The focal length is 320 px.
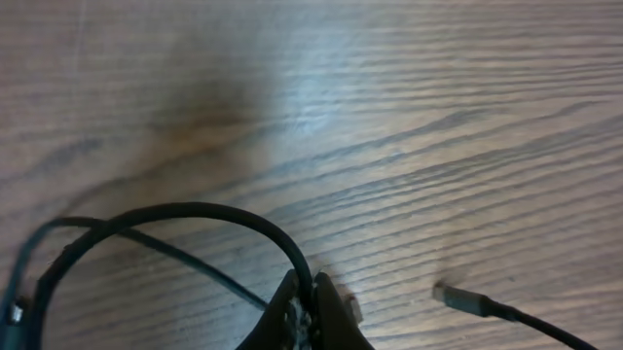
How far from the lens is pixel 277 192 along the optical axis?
0.16 metres

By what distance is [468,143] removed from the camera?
0.563 feet

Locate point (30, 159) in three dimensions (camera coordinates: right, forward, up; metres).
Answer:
(-0.121, 0.134, 0.007)

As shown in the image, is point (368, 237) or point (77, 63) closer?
point (77, 63)

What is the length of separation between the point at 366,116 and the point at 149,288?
0.14 meters

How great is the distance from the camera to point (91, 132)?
0.14m

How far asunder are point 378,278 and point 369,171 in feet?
0.20

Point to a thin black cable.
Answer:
(175, 210)

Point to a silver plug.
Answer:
(465, 300)

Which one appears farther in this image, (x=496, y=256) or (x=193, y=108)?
(x=496, y=256)

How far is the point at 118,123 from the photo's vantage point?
0.14m

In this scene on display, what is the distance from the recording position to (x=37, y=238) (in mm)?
140

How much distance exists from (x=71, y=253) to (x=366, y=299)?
5.83 inches

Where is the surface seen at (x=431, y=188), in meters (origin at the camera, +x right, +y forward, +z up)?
(0.065, 0.172, -0.007)

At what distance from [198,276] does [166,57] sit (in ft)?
0.34

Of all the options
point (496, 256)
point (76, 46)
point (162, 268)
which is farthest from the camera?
point (496, 256)

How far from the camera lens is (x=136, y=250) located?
0.486 feet

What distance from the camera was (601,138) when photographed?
18.7 cm

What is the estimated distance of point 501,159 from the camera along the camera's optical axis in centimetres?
17.7
